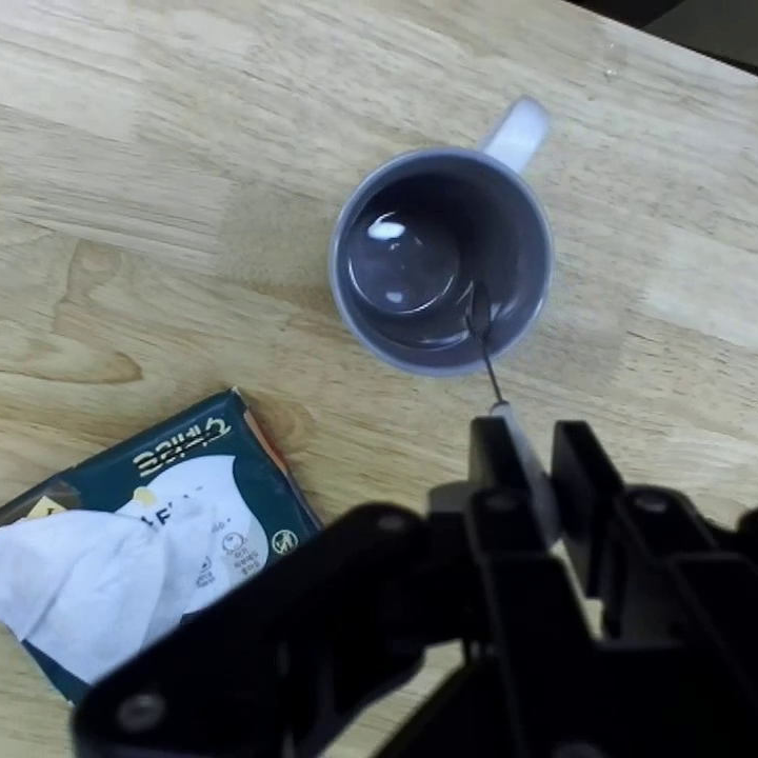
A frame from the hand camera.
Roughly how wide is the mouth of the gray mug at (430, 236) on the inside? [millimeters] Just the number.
77
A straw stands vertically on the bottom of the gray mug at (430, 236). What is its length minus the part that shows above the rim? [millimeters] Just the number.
121
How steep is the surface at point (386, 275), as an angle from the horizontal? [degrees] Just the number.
1
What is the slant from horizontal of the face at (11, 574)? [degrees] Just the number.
3
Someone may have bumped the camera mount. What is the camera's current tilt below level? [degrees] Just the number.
79
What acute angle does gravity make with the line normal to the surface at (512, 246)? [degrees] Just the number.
85
